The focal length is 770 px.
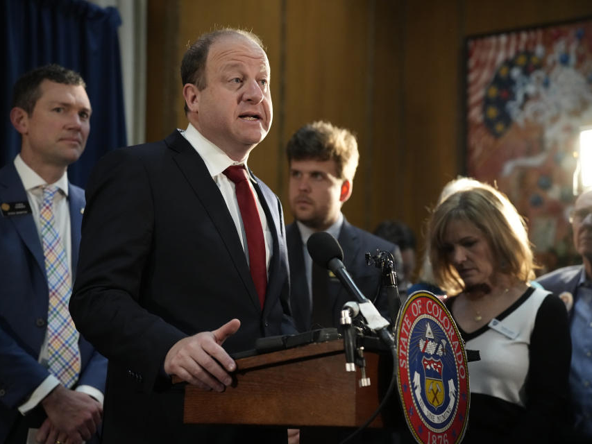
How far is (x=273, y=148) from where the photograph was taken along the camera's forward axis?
5572 mm

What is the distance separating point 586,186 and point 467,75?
11.1ft

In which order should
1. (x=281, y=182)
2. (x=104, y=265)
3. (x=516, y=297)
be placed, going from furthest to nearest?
(x=281, y=182) → (x=516, y=297) → (x=104, y=265)

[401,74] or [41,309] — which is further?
[401,74]

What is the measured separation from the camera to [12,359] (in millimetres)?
2420

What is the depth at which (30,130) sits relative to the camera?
116 inches

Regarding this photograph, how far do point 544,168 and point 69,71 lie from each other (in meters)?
4.43

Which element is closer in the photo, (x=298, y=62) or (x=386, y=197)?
(x=298, y=62)

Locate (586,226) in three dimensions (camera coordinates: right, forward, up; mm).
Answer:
(1209, 3179, -19)

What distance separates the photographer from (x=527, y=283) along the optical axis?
2.68m

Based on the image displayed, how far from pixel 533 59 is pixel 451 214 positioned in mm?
4348

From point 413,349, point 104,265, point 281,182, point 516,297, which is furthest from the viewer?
point 281,182

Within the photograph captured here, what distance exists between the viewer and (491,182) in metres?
6.56

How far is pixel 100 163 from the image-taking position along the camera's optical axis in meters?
1.74

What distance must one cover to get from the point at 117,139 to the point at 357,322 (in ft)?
10.7

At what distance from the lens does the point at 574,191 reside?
143 inches

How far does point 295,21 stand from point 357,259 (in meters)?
3.29

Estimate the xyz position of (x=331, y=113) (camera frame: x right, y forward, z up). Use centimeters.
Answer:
(29, 628, 89)

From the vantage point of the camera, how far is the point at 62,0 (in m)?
4.15

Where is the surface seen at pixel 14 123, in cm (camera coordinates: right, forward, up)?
(-111, 304, 39)

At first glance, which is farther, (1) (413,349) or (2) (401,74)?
(2) (401,74)

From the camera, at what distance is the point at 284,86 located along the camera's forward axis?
18.9 ft

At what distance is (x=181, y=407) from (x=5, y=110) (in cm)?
269
